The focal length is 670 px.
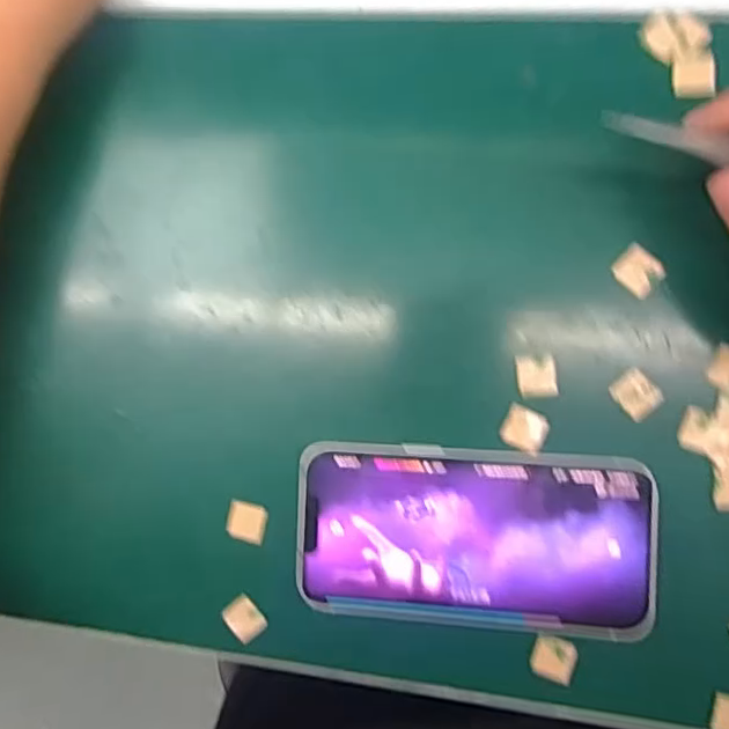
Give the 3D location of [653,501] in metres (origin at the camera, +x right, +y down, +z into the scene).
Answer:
(0.116, 0.055, 0.287)

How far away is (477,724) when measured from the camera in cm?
36.7

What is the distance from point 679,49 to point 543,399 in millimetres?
157

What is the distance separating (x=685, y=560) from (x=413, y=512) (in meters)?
0.112

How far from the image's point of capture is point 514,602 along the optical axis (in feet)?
0.959

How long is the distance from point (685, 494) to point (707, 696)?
8.3cm

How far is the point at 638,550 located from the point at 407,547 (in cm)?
9.3

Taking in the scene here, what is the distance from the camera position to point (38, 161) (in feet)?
0.986

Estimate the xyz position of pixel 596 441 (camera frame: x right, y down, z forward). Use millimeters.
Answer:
(97, 32, 294)

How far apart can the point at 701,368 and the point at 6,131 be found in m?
0.310

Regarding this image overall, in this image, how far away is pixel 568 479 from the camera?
28.9 cm

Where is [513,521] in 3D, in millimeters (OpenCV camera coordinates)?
(61, 65, 291)

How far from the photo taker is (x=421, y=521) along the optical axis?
293mm

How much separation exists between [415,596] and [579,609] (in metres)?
0.066

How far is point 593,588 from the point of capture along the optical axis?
290 mm

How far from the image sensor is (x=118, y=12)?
291 mm

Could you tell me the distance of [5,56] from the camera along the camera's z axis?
0.256 meters

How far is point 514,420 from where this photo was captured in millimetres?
297
